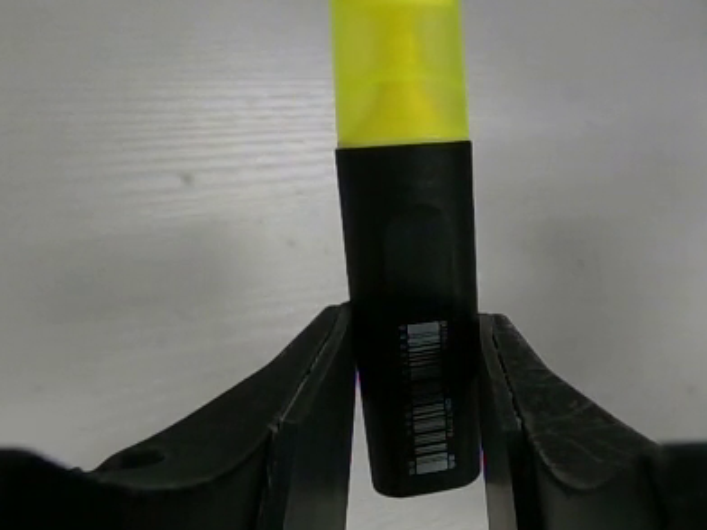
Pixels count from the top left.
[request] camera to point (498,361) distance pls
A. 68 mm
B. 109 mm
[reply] B.
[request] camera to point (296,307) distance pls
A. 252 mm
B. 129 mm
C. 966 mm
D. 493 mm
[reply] A.
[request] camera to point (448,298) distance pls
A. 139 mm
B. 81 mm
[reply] A.
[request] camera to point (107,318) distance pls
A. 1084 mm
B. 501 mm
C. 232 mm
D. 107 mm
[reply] C.
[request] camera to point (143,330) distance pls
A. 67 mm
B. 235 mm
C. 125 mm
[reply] B.
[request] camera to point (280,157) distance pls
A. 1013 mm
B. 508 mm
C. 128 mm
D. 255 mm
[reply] D.
